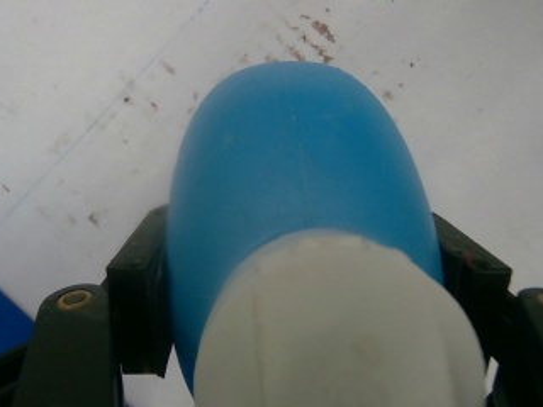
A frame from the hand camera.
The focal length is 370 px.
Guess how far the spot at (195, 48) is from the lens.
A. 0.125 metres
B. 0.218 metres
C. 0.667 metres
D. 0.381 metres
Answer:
B
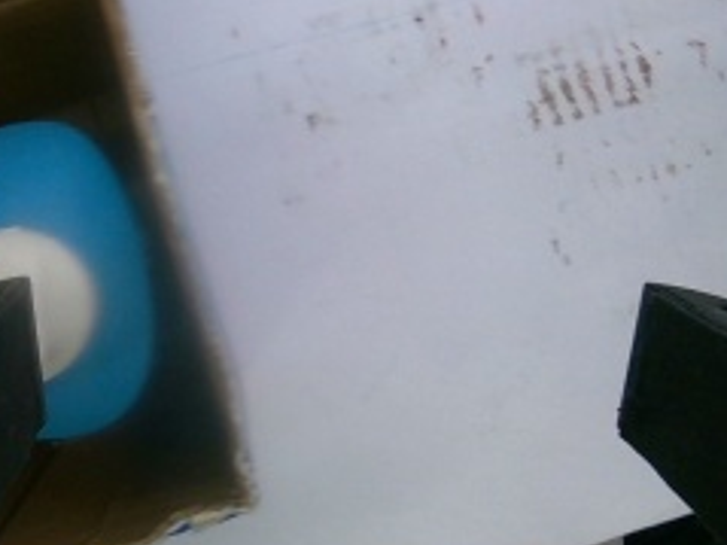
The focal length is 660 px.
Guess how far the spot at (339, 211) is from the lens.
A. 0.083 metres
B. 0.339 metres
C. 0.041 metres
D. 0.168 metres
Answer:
B
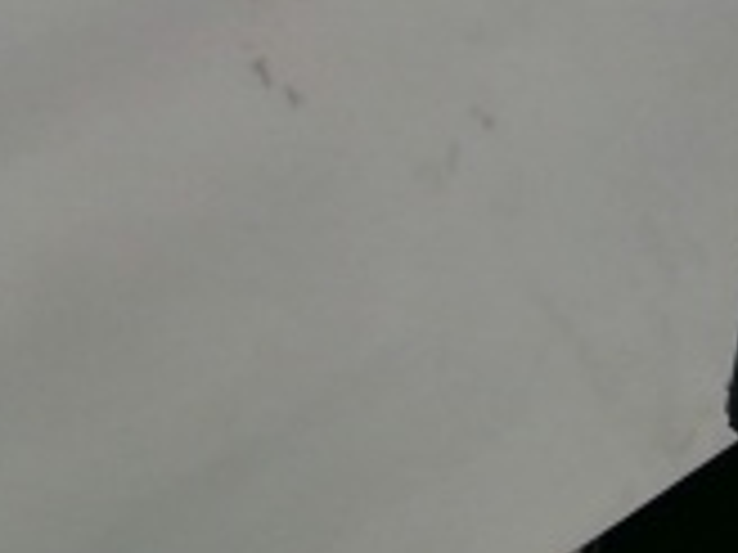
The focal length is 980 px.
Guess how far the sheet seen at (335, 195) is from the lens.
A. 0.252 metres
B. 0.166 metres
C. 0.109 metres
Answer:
A
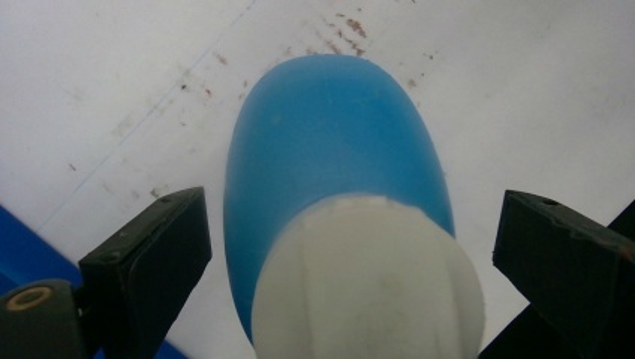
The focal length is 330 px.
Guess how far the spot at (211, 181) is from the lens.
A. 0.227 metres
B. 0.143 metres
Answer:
A
